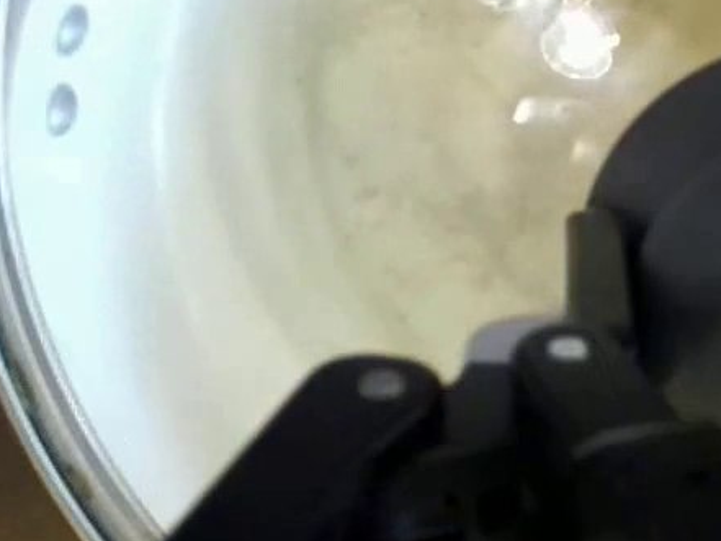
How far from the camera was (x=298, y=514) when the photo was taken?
0.339 feet

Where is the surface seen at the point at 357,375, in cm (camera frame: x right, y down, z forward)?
(0.0, 1.0, 12.2)

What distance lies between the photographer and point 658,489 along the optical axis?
9.4 cm

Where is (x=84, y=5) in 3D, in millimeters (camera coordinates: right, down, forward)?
(-44, -44, 207)

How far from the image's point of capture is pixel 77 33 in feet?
0.685

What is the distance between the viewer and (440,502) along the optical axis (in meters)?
0.117

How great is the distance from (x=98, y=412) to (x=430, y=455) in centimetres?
11.8

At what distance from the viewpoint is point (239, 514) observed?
104 millimetres

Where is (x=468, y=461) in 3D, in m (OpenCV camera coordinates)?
(0.011, 0.018, 0.117)

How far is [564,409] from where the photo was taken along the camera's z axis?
0.114m

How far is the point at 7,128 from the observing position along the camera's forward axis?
0.677 feet

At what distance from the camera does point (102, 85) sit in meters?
0.217

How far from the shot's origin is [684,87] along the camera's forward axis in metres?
0.160
